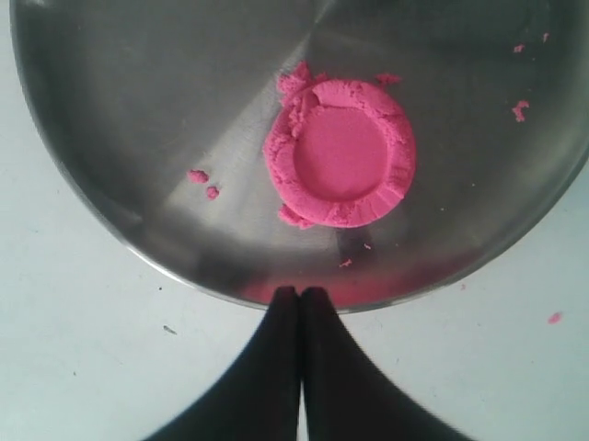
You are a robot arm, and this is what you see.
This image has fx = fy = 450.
<question>please estimate depth for pixel (243, 117)
a) 42 cm
b) 21 cm</question>
<answer>b</answer>
<question>what is distance of pixel (414, 288) to the camera
a) 11 cm
b) 21 cm</question>
<answer>b</answer>
<question>What's nearer the camera in this picture, pixel (342, 210) or pixel (441, 381)?
a) pixel (342, 210)
b) pixel (441, 381)</question>
<answer>a</answer>
<question>Checking: how far is pixel (265, 344) from my camera right now?
a) 9 cm
b) 4 cm
c) 2 cm</question>
<answer>a</answer>
<question>Find the depth of pixel (128, 83).
a) 15 cm
b) 21 cm
c) 31 cm</question>
<answer>b</answer>
<question>Checking: how far is pixel (164, 163) from my camera right now?
a) 11 cm
b) 22 cm</question>
<answer>b</answer>
